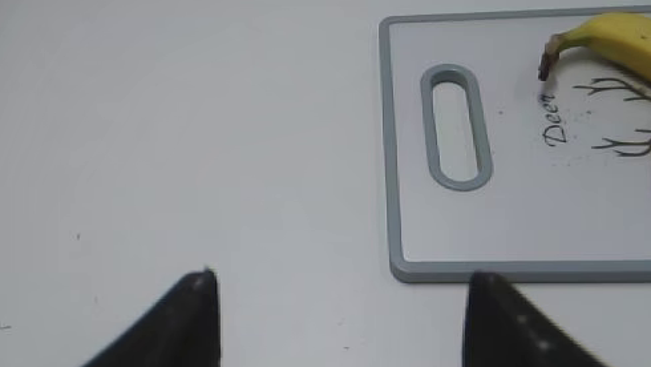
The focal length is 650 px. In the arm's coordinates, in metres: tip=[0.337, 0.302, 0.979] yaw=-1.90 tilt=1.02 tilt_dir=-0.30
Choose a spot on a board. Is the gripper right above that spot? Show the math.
Board: at (395, 181)
Where the gripper would land: below the image
Gap right in the image: about 0.030 m
Gap up in the image: about 0.188 m
Image right, in the arm's axes = (cos(yaw), sin(yaw)) = (cos(-1.90), sin(-1.90)) = (-0.323, -0.946)
Image up, in the arm's axes = (-sin(yaw), cos(yaw)) = (0.946, -0.323)
Move = gap right * image right + gap up * image up = 0.030 * (-0.323, -0.946) + 0.188 * (0.946, -0.323) = (0.168, -0.089) m
Target = tip + move = (0.337, 0.302) + (0.168, -0.089) = (0.505, 0.213) m
Length of the move = sqrt(0.168^2 + (-0.089)^2) = 0.190 m
Lined up (within 0.02 m)? 0.190 >= 0.02, so no
